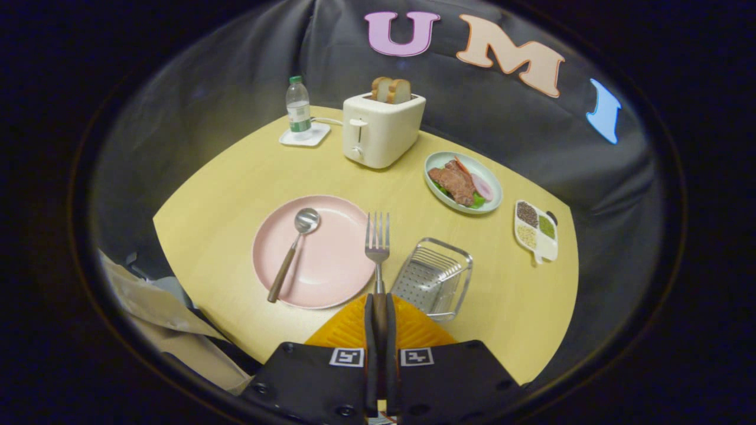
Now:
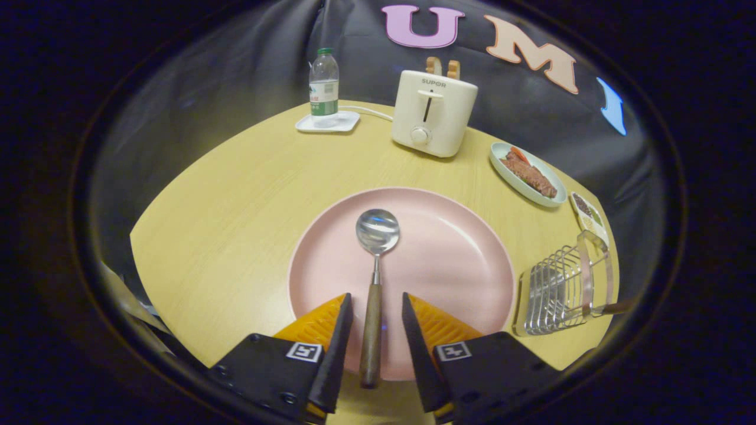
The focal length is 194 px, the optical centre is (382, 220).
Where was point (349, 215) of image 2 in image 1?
[290, 212]
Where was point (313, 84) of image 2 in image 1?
[288, 108]
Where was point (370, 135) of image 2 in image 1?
[331, 148]
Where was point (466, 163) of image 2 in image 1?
[400, 172]
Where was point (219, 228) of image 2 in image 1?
[223, 216]
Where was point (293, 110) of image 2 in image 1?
[284, 118]
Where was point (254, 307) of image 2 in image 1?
[237, 261]
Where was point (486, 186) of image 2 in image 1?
[407, 193]
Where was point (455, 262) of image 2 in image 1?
[346, 246]
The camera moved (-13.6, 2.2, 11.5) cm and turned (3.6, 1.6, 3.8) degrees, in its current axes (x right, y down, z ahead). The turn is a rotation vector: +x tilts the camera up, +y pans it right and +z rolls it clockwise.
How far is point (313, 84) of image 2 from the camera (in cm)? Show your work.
In image 1: (288, 108)
Lens distortion: too large to triangulate
Depth by eye ≈ 27.9 cm
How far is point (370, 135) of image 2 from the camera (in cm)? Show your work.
In image 1: (331, 148)
Lens distortion: too large to triangulate
Depth by eye ≈ 36.3 cm
